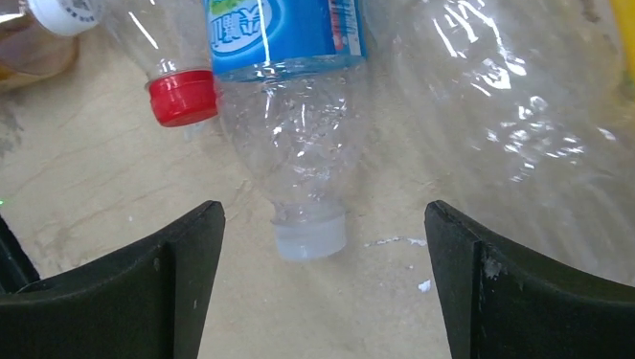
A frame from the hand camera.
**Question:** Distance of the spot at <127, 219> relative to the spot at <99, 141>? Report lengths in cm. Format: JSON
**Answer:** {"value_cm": 5.3}

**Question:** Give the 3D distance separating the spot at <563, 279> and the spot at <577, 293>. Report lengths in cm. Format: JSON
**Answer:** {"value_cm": 1.3}

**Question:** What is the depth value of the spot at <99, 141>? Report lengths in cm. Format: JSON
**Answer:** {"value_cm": 26.2}

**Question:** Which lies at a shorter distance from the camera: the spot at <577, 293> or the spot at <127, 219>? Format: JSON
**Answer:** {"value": "spot at <577, 293>"}

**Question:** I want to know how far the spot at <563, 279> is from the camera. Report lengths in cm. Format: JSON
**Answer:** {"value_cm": 7.8}

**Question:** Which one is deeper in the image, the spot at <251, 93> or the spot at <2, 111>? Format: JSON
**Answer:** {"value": "spot at <2, 111>"}

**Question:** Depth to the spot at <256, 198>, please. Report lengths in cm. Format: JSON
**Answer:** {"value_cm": 22.6}

